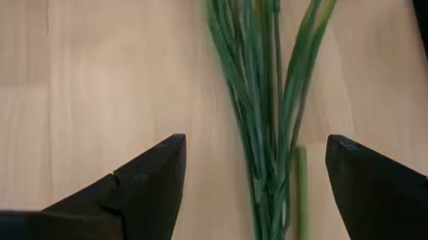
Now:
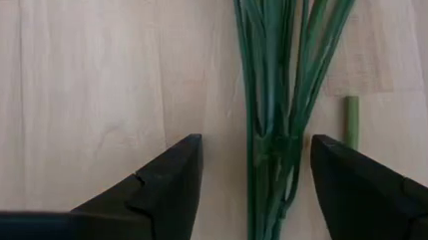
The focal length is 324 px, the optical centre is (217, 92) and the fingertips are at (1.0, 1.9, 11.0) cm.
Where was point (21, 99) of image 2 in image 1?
[50, 158]
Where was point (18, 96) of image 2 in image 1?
[47, 156]
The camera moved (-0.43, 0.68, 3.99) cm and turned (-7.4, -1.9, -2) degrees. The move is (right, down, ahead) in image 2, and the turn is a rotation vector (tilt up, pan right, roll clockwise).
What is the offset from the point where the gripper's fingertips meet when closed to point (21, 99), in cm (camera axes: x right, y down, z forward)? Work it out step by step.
Same point in image 1: (50, 158)
Lens distortion: small
Corrected for the turn = (50, 158) rotated by (7.4, 1.9, 2) degrees = (65, 109)
Shift in x = 65 − 21 = 44 px
Pixels from centre = 65 − 217 = -152 px
Depth = (focal length × move right − pixels from centre × move ahead) / shift = (324 × (-0.43) − (-152) × 3.99) / 44 = (-139.32 − (-606.48)) / 44 = 467.16 / 44 = 10.6 cm
Right of the camera = (x − centre x) × depth / focal length = (21 − 217) × 10.6 / 324 = -6.4 cm
Down from the camera = (y − centre y) × depth / focal length = (99 − 92) × 10.6 / 324 = 0.2 cm
From the fingertips = (right, down, depth) − fingertips = (-6.4, 0.2, 10.6) − (1.0, 1.9, 11.0) = (-7.4, -1.7, -0.4) cm
Is that point where the fingertips would close? no
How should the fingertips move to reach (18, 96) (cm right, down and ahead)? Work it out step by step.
Same point in image 1: (47, 156)
Lens distortion: small
Corrected for the turn = (47, 156) rotated by (7.4, 1.9, 2) degrees = (62, 107)
Shift in x = 62 − 18 = 44 px
Pixels from centre = 62 − 217 = -155 px
Depth = (focal length × move right − pixels from centre × move ahead) / shift = (324 × (-0.43) − (-155) × 3.99) / 44 = (-139.32 − (-618.45)) / 44 = 479.13 / 44 = 10.9 cm
Right of the camera = (x − centre x) × depth / focal length = (18 − 217) × 10.9 / 324 = -6.7 cm
Down from the camera = (y − centre y) × depth / focal length = (96 − 92) × 10.9 / 324 = 0.1 cm
From the fingertips = (right, down, depth) − fingertips = (-6.7, 0.1, 10.9) − (1.0, 1.9, 11.0) = (-7.7, -1.8, -0.1) cm
Is that point where the fingertips would close? no
